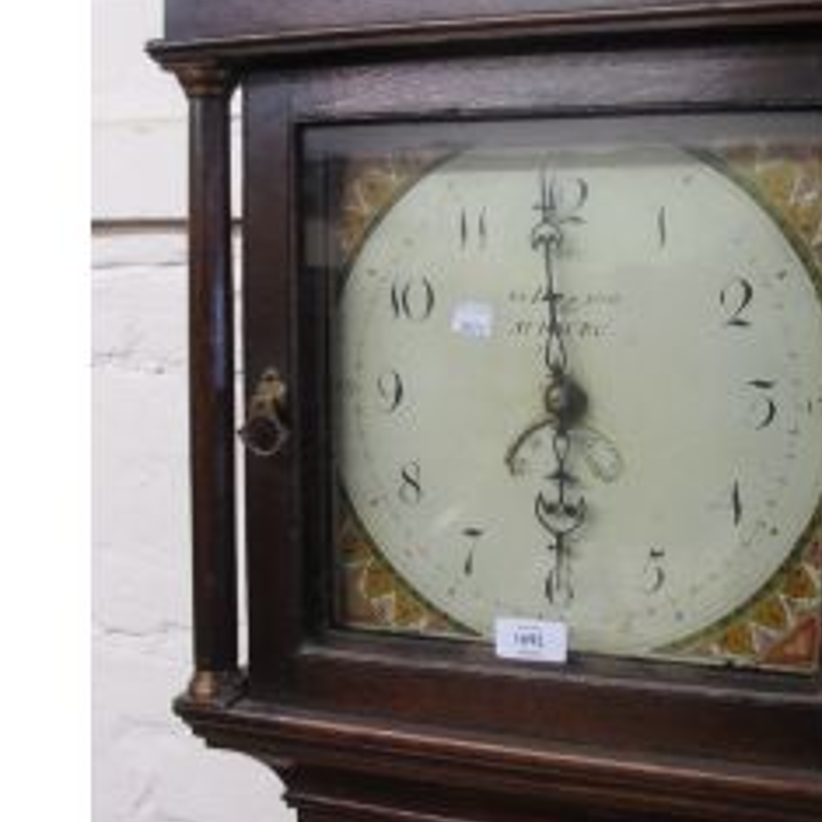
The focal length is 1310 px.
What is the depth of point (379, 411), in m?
0.775
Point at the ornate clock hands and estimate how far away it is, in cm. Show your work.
Pixel: (557, 400)
Edge pixels: (547, 166), (561, 603)
Size in pixels = √((561 - 547)² + (603 - 166)²) = 437 px
Real size ≈ 25.0 cm
Distance from the camera = focal length · real size / size in pixels = 1310 · 25.0 / 437 = 74.9 cm
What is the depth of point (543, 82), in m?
0.717
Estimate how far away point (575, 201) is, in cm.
73.5
